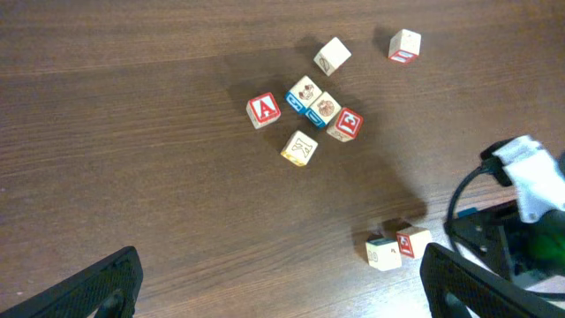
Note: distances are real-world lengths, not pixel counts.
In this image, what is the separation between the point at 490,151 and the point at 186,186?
328 millimetres

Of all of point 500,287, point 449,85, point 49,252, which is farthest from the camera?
point 449,85

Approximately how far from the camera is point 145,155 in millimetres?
334

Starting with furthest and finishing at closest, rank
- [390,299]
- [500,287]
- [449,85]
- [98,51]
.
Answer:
[449,85] → [390,299] → [98,51] → [500,287]

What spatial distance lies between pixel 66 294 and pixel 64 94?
0.34 m

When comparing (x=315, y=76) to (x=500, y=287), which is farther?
(x=315, y=76)

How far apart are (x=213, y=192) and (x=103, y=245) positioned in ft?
0.43

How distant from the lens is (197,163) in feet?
1.13

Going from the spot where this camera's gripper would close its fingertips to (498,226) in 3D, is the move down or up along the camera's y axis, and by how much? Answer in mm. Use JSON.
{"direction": "down", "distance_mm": 28}

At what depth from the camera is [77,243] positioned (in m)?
0.31

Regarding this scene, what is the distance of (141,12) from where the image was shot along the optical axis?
351 millimetres

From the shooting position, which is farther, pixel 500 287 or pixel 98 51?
pixel 98 51

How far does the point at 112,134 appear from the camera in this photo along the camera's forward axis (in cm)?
32.9

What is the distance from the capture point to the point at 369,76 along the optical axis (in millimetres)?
410

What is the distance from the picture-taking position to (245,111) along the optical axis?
0.37 metres

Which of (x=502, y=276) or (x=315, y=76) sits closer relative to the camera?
(x=502, y=276)

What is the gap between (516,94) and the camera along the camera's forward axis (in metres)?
0.47

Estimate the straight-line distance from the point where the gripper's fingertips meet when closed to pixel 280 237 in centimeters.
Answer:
26.9

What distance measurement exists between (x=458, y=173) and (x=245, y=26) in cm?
37.1

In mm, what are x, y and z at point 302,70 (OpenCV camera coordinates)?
(26, -121, 389)

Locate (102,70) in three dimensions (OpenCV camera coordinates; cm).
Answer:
(-21.3, -10.5, 33.4)

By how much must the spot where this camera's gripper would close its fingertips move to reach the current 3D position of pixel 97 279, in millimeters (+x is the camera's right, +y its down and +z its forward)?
(-47, -3, -23)

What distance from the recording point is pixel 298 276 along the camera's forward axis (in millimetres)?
356

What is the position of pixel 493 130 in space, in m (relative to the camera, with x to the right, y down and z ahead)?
(0.331, -0.046, 0.447)

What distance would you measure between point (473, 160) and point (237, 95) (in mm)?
364

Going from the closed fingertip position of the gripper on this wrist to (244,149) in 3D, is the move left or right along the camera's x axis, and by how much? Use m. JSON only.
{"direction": "left", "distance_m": 0.047}

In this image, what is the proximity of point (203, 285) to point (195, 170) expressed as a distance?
134mm
